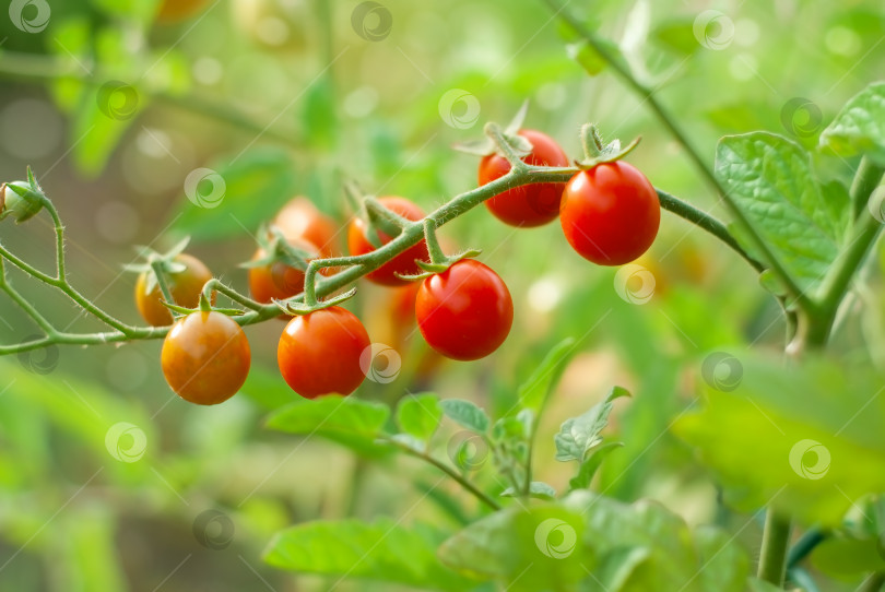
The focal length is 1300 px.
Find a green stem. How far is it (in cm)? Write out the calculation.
Pixel: (449, 474)
Opposite edges: (388, 440), (499, 507)
Span in pixels = √((499 - 388)² + (507 - 440)²) = 130 px
True span ≈ 3.3 cm
Distance = focal length · true span / span in pixels = 1300 · 3.3 / 130 = 33.0 cm
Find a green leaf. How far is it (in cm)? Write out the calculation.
Pixel: (782, 202)
Opposite edges: (736, 135), (827, 268)
Span in pixels = √((827 - 736)² + (268 - 135)²) = 161 px
True span ≈ 4.0 cm
Distance = focal length · true span / span in pixels = 1300 · 4.0 / 161 = 32.3 cm
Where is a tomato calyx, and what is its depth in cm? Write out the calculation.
Pixel: (440, 264)
Opposite edges: (397, 276), (481, 250)
Span in pixels = √((481 - 397)² + (276 - 250)²) = 88 px
True span ≈ 2.1 cm
Distance = focal length · true span / span in pixels = 1300 · 2.1 / 88 = 31.0 cm
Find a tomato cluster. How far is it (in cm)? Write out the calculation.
Pixel: (438, 300)
Opposite edges: (163, 353), (657, 196)
Span in pixels = √((657 - 163)² + (353 - 196)²) = 518 px
True span ≈ 12.6 cm
Distance = focal length · true span / span in pixels = 1300 · 12.6 / 518 = 31.6 cm
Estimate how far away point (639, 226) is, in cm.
30.7
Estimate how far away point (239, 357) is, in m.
0.32
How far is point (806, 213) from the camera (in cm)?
32.8
